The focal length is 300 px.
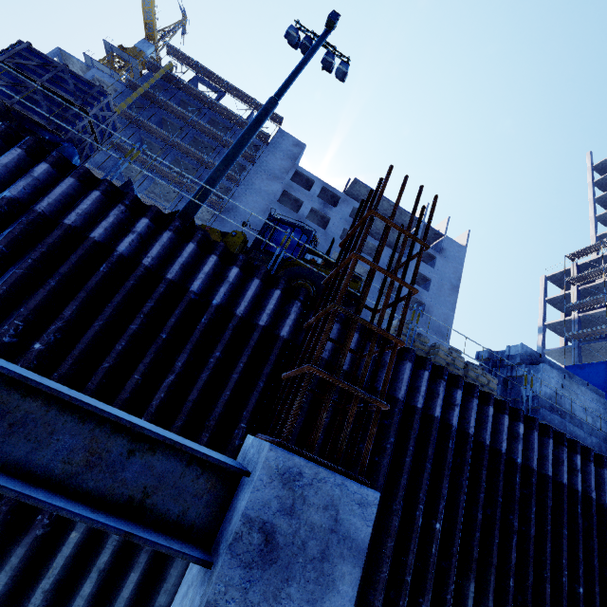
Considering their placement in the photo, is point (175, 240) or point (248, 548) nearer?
point (248, 548)

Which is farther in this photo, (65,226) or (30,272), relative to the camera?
(65,226)

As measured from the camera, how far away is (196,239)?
6.29 m

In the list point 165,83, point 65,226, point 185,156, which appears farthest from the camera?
point 165,83

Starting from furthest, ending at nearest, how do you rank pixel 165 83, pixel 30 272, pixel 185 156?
pixel 165 83
pixel 185 156
pixel 30 272

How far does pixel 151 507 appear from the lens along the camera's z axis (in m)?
1.38

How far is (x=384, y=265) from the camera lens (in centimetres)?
3922

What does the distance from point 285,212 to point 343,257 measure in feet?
118

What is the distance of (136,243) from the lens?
233 inches

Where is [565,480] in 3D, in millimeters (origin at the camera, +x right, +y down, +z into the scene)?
(6545, 4414, 7574)

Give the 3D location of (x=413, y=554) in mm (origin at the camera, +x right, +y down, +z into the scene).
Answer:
(2100, 4769, 5770)

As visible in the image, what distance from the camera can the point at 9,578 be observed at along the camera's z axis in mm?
3963

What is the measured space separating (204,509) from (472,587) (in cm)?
746

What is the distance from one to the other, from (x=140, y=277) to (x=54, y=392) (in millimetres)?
4951

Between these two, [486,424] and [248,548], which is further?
[486,424]

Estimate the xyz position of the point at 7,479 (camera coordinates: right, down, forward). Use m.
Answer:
(-1.17, 0.70, 1.20)

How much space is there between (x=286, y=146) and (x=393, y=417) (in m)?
40.9

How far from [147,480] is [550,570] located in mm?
9742

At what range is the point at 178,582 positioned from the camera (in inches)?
180

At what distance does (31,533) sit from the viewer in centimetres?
414

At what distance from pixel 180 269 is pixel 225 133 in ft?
133

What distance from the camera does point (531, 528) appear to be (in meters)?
6.81

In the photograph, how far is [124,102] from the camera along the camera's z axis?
102 feet
